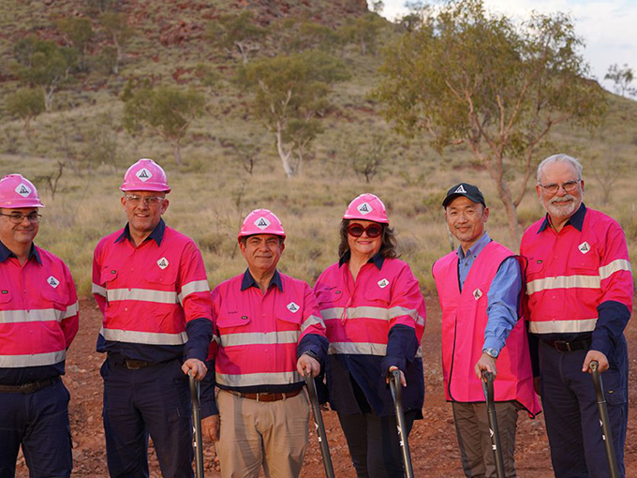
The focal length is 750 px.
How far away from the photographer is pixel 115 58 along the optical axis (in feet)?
215

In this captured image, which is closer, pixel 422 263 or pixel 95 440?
pixel 95 440

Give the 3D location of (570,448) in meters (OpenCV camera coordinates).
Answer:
(1.54, 1.28, 4.57)

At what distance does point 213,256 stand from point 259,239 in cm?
1110

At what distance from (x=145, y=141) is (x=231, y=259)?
3123 centimetres

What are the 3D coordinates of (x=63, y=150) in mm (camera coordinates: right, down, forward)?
(-13297, -4611, 38888)

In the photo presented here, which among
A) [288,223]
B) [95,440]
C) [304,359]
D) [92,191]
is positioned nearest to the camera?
[304,359]

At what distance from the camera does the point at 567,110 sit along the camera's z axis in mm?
15653

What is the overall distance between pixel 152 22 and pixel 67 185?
54.7 meters

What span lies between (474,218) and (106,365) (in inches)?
101

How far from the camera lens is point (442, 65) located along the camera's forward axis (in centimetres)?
1550

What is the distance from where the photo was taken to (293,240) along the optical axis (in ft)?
56.2

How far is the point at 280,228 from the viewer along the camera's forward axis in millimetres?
4484

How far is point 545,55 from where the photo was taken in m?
15.1

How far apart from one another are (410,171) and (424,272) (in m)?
22.1

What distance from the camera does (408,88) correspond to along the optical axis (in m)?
16.1

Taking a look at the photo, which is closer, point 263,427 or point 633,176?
point 263,427

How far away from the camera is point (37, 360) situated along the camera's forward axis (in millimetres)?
4611

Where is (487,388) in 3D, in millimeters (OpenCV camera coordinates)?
(929, 821, 4113)

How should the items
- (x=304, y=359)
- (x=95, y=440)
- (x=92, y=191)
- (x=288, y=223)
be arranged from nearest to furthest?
(x=304, y=359) < (x=95, y=440) < (x=288, y=223) < (x=92, y=191)

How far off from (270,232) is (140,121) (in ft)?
139

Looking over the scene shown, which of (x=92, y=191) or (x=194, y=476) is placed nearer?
(x=194, y=476)

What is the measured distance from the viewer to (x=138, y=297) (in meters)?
4.80
